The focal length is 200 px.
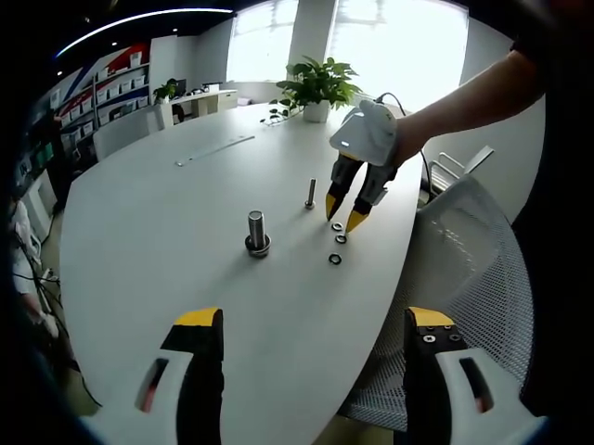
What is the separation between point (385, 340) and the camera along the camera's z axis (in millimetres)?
202

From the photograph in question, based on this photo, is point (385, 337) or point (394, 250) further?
point (394, 250)

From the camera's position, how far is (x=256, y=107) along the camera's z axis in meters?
1.169

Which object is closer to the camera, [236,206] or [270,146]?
[236,206]

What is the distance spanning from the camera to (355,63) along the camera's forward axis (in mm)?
1922

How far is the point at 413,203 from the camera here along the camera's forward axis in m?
0.452

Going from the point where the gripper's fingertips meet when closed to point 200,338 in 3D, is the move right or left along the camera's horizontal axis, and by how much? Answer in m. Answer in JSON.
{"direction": "left", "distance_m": 0.053}

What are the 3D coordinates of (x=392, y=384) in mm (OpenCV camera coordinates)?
(95, 175, 150)

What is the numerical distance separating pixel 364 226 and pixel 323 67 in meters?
0.880

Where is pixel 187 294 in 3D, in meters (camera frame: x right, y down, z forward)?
(-0.154, 0.087, 0.208)

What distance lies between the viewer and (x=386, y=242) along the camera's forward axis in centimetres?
33.1

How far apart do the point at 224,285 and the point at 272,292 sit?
0.064 meters

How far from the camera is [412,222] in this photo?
38.8 cm

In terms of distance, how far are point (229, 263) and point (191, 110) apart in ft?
10.334

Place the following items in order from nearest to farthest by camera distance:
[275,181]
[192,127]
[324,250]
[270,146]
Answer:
1. [324,250]
2. [275,181]
3. [270,146]
4. [192,127]

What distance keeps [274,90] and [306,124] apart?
2751 millimetres

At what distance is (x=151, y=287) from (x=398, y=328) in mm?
340

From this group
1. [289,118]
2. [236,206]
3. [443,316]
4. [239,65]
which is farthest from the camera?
[239,65]

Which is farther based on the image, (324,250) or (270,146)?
(270,146)

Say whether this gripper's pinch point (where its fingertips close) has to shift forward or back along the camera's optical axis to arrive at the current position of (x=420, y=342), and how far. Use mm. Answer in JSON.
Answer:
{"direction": "back", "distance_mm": 47}

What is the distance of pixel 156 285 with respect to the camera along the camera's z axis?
20.4 centimetres

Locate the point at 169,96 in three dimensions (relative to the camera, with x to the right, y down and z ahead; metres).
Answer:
(-2.042, -1.936, 1.887)

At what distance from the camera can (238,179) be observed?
41.8 cm

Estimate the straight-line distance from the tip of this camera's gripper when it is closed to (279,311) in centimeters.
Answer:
11.6

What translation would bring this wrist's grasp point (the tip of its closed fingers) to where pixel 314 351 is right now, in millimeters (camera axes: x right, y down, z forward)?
(5, 79, 70)

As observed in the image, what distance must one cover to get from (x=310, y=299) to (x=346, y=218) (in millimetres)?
182

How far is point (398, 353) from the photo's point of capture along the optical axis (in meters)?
0.183
